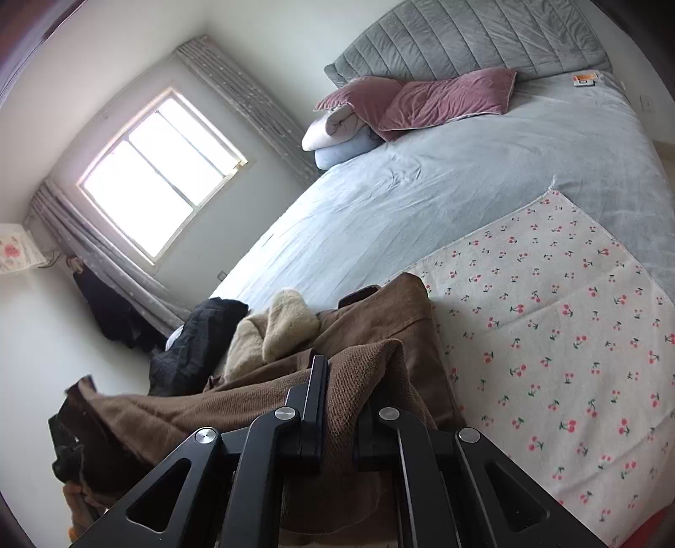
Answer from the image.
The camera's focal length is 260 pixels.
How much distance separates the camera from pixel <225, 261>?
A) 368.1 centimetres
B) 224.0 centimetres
B

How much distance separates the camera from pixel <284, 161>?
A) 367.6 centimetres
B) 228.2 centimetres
B

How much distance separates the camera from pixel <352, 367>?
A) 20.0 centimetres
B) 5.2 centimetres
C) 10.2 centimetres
C

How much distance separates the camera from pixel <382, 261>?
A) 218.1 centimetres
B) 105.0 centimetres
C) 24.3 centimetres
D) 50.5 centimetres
D

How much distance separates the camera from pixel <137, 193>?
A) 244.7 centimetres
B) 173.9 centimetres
B

